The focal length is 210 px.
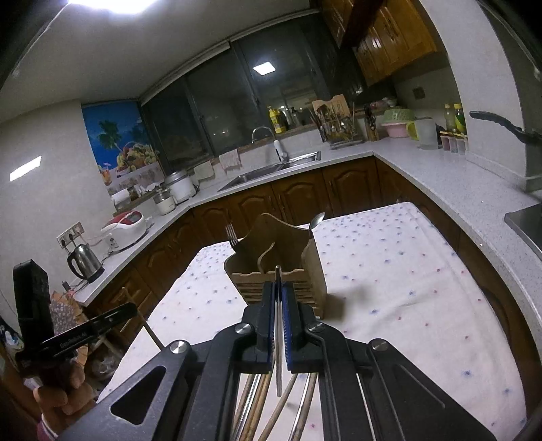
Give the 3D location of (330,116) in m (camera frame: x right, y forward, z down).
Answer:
(0.413, 1.376, -0.880)

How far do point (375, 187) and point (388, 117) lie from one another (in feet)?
2.165

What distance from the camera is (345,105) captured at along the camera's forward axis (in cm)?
136.6

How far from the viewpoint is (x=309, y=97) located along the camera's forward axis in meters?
1.621

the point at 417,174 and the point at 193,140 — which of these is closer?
the point at 417,174

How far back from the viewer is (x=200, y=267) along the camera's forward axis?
66.6cm

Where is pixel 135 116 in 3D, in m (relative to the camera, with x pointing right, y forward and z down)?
(-1.677, 1.780, -1.390)

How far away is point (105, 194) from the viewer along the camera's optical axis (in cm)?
132.6

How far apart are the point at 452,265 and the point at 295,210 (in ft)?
3.902

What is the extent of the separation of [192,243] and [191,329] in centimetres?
125.1

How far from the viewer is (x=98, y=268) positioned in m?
0.888

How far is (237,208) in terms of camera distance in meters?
1.520

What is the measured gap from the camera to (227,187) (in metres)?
1.609

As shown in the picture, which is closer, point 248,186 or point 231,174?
point 248,186

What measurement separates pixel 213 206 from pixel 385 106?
1675 millimetres

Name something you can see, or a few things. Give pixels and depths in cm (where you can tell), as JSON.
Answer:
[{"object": "wooden utensil holder", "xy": [278, 258], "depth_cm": 36.1}, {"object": "spoon", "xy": [317, 221]}, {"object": "fork", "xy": [232, 236], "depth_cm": 38.2}, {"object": "thin metal utensil", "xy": [278, 339]}]

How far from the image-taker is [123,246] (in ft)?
3.702

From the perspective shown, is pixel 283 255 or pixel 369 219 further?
pixel 369 219
